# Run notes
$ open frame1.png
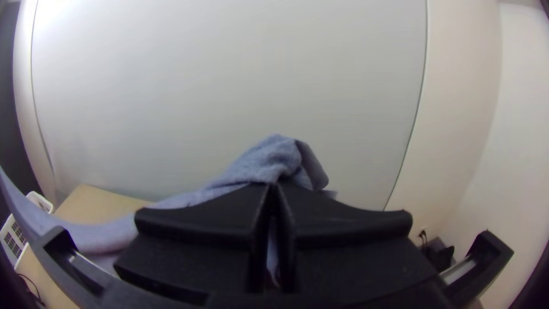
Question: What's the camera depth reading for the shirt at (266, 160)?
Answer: 10.9 centimeters

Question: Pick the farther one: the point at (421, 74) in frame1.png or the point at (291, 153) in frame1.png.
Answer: The point at (421, 74) in frame1.png

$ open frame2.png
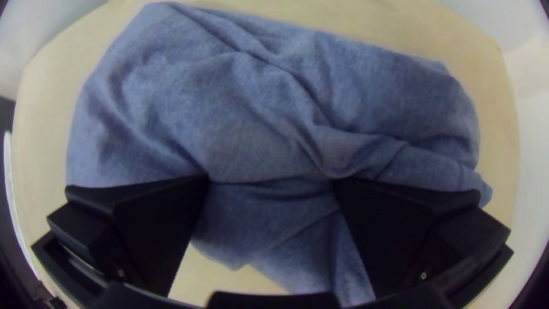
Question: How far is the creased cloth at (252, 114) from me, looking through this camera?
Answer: 9.3 centimeters

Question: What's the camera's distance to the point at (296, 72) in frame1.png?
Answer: 52.8 centimeters

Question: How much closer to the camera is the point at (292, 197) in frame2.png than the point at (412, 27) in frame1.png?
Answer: 39.3 centimeters

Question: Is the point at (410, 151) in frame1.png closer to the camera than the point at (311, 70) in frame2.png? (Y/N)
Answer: N

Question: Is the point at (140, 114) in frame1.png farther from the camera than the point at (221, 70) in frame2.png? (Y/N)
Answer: Y

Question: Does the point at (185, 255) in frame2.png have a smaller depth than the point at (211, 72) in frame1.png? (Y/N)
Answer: Y

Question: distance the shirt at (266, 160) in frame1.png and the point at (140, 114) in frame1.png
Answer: 60.1 centimeters

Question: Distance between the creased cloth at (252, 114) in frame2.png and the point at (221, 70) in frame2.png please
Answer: 2.9 centimeters

